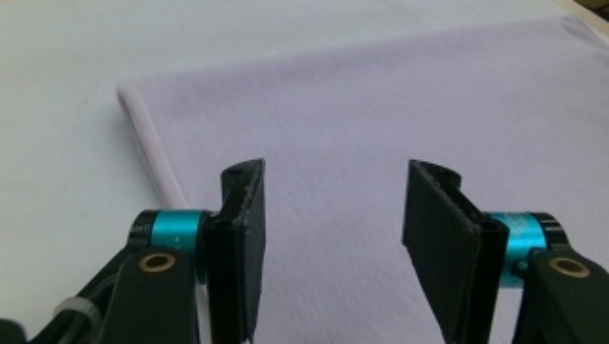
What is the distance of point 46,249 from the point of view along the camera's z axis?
0.444 feet

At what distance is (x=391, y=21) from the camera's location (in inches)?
11.74

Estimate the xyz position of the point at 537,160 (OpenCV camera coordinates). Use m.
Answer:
(0.130, -0.006, 0.231)

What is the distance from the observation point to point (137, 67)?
204 mm

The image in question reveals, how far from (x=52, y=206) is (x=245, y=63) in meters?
0.122

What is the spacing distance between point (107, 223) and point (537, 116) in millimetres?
252

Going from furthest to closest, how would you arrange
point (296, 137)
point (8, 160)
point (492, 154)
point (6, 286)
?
point (492, 154) > point (296, 137) > point (8, 160) > point (6, 286)

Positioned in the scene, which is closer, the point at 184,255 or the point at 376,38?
the point at 184,255

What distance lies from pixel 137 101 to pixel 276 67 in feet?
0.257

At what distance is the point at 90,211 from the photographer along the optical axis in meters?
0.148

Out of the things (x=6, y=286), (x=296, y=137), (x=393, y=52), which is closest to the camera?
(x=6, y=286)

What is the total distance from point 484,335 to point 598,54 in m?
0.372

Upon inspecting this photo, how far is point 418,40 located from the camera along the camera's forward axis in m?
0.288

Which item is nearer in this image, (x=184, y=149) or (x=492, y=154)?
(x=184, y=149)

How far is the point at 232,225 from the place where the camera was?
0.071m

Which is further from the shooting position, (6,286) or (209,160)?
(209,160)

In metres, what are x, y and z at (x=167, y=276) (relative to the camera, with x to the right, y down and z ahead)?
(-0.021, 0.016, 0.063)

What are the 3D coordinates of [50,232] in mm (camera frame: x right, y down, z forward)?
(-88, 21, 139)

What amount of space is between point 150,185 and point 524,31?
12.80 inches

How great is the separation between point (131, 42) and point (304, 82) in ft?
0.308

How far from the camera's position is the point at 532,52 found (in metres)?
0.320

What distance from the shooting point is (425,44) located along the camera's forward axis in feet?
0.943

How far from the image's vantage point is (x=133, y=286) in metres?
0.061
